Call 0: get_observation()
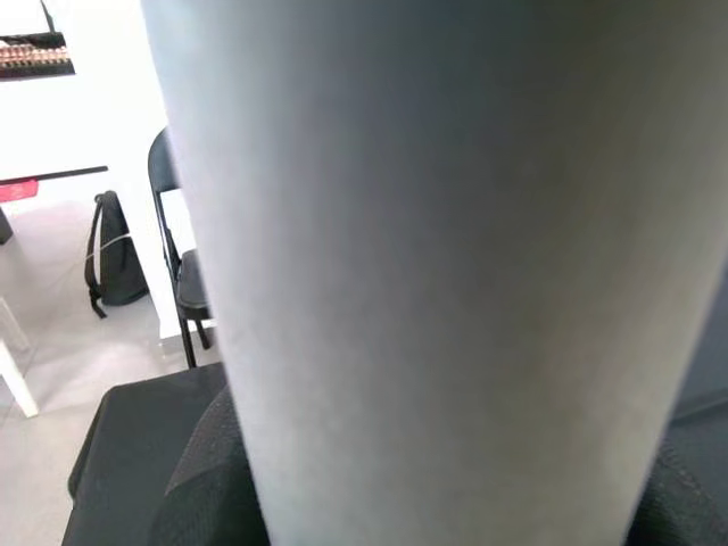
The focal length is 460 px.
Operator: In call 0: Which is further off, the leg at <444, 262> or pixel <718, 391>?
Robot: Pixel <718, 391>
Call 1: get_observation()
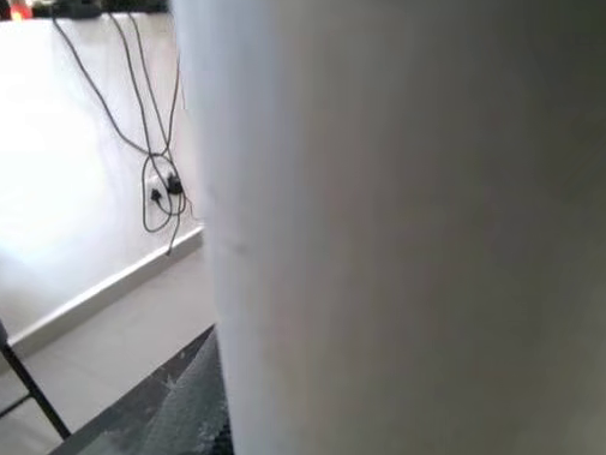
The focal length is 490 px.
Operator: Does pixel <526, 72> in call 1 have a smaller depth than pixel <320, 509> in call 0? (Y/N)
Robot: Y
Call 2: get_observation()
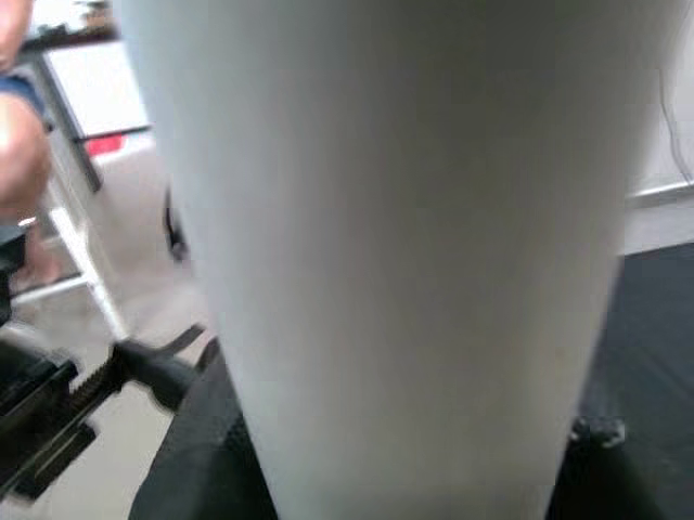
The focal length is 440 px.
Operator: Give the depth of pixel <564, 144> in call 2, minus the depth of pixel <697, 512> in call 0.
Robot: -2.0 centimeters
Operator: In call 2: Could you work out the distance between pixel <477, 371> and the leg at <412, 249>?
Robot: ~1.9 centimeters
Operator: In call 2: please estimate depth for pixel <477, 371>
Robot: ~5.3 centimeters
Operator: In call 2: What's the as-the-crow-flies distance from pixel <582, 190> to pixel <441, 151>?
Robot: ~1.5 centimeters
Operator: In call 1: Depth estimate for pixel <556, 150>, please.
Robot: ~4.2 centimeters
